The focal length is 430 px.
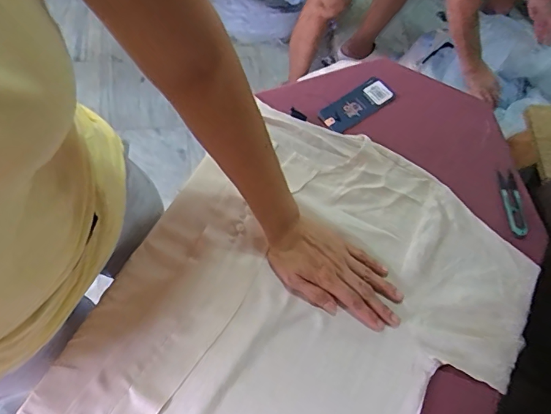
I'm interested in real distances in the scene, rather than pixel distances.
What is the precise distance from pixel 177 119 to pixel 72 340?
108.9cm

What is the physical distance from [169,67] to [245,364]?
331mm

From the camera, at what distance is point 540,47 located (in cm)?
125.8

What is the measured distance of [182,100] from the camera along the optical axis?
389 mm

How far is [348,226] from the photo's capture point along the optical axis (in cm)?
55.9

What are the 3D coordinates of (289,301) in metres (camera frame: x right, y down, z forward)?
(0.017, 0.114, 0.521)

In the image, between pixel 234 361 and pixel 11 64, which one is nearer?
pixel 11 64

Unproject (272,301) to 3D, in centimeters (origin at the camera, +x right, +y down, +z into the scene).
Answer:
(-0.4, 11.4, 52.0)

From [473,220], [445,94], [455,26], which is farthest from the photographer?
[455,26]

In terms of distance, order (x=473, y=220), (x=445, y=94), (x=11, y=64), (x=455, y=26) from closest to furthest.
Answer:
(x=11, y=64) → (x=473, y=220) → (x=445, y=94) → (x=455, y=26)

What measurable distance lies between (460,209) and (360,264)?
0.549 ft

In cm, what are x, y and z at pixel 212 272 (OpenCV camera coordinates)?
(-7.8, 8.1, 52.8)

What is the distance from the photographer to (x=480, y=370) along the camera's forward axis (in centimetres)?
48.9

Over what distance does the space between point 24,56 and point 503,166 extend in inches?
23.81

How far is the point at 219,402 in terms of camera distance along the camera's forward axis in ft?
1.555

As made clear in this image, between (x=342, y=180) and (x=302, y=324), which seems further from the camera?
(x=342, y=180)

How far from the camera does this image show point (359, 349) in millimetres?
500

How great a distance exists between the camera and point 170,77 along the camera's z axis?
14.21 inches

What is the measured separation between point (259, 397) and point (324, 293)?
5.39 inches

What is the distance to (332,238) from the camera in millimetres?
534

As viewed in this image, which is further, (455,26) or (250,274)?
(455,26)

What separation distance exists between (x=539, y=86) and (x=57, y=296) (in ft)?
4.686

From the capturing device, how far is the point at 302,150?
1.991 ft
